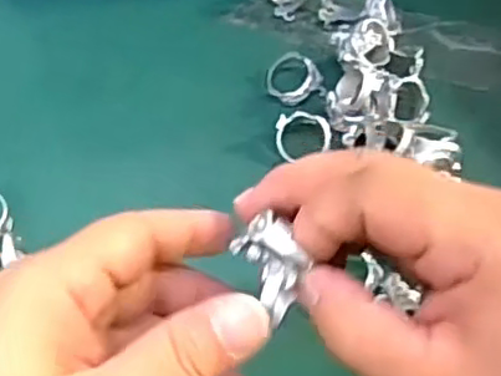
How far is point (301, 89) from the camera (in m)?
0.37
